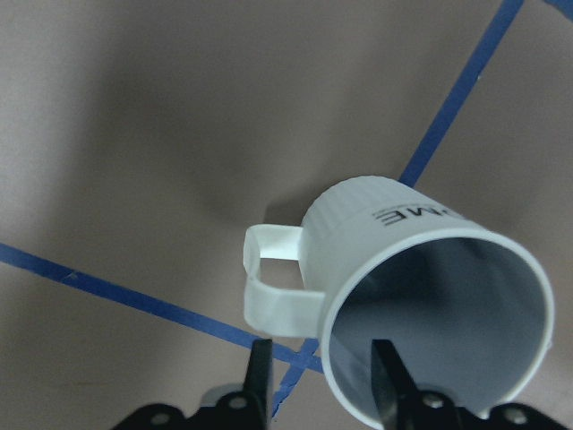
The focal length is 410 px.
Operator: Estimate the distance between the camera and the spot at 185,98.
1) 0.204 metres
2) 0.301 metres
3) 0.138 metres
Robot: 1
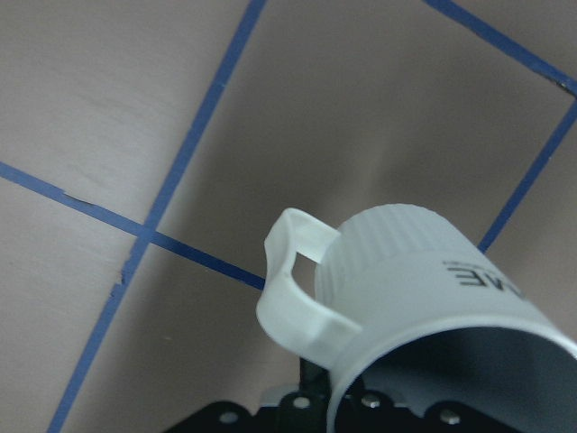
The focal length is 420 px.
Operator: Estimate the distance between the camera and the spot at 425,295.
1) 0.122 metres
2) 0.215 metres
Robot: 1
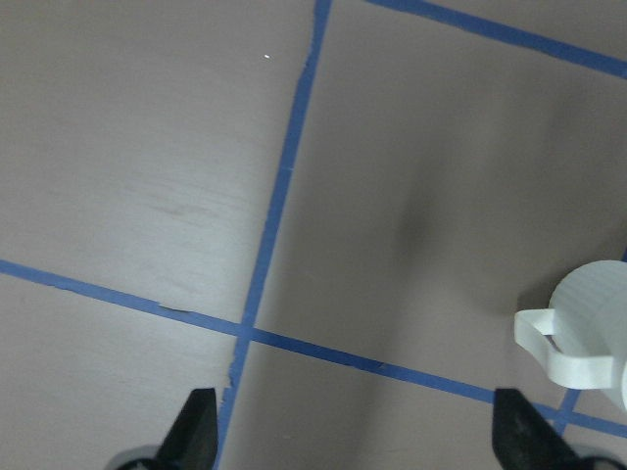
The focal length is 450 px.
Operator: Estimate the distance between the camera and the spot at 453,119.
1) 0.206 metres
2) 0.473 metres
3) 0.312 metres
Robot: 3
